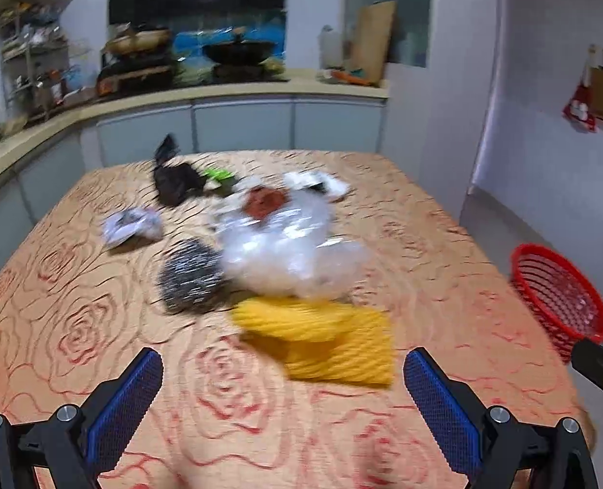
The kitchen counter at column 139, row 101 appears at a camera distance of 840 mm.
The small crumpled wrapper at column 132, row 226 sits 290 mm from the camera.
Relative to the camera, the rose-patterned cloth at column 233, row 456 sits at a depth of 143 mm.
The distance of the rose-patterned cloth at column 233, row 456 from the kitchen counter at column 139, row 101 is about 1072 mm.
